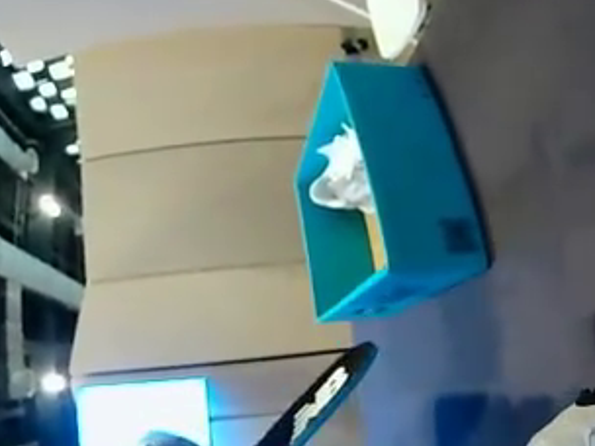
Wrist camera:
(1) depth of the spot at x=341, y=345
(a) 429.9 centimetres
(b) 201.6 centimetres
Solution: (b) 201.6 centimetres
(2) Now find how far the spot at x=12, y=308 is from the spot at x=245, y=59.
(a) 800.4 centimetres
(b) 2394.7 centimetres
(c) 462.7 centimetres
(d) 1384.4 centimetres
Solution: (c) 462.7 centimetres
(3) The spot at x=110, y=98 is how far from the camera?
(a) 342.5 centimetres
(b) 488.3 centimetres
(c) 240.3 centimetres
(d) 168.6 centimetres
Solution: (c) 240.3 centimetres
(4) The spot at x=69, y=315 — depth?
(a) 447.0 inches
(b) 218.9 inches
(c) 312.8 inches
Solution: (b) 218.9 inches
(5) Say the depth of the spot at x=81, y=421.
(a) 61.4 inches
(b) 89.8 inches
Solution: (a) 61.4 inches
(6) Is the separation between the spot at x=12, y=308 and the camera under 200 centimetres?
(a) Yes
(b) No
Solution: (b) No
